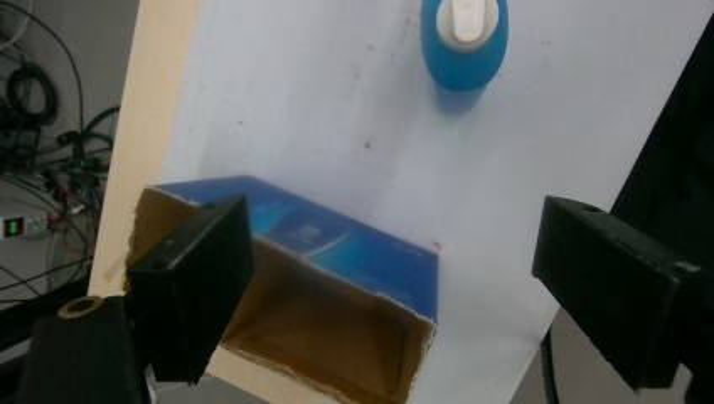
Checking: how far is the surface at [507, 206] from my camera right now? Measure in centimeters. 39 cm
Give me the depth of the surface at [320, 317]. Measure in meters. 0.38 m
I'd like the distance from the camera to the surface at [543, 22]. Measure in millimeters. 352 mm
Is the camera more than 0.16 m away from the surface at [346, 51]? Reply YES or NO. YES
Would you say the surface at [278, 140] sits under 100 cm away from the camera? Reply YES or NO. YES
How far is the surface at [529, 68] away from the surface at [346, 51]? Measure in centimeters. 19 cm
